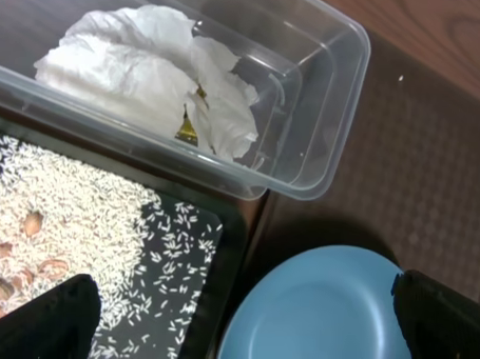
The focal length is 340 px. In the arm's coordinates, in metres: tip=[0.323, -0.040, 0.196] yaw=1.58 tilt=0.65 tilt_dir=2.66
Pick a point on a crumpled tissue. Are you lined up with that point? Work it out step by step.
Crumpled tissue: pixel (148, 76)
Where the gripper would land, going straight down: (162, 234)
Offset right in the picture ~ -0.020 m
Offset up in the picture ~ 0.108 m
Picture right, in the arm's axes = (cos(yaw), sin(yaw)) = (cos(1.58), sin(1.58)) = (-0.009, 1.000)
Picture up, in the arm's axes = (-sin(yaw), cos(yaw)) = (-1.000, -0.009)
Move = offset right * picture right + offset up * picture up = -0.020 * (-0.009, 1.000) + 0.108 * (-1.000, -0.009) = (-0.108, -0.021) m
New position = tip + move = (0.323, -0.040) + (-0.108, -0.021) = (0.215, -0.061) m
Distance to move = sqrt((-0.108)**2 + (-0.021)**2) = 0.110 m
Lined up (within 0.02 m)? 0.110 >= 0.02, so no
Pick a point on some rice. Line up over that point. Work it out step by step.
Rice: pixel (42, 212)
Where the gripper would land, going straight down: (162, 234)
Offset right in the picture ~ -0.090 m
Offset up in the picture ~ 0.018 m
Picture right, in the arm's axes = (cos(yaw), sin(yaw)) = (cos(1.58), sin(1.58)) = (-0.009, 1.000)
Picture up, in the arm's axes = (-sin(yaw), cos(yaw)) = (-1.000, -0.009)
Move = offset right * picture right + offset up * picture up = -0.090 * (-0.009, 1.000) + 0.018 * (-1.000, -0.009) = (-0.017, -0.090) m
New position = tip + move = (0.323, -0.040) + (-0.017, -0.090) = (0.306, -0.130) m
Distance to move = sqrt((-0.017)**2 + (-0.090)**2) = 0.092 m
Already lined up (within 0.02 m)? 0.092 >= 0.02, so no
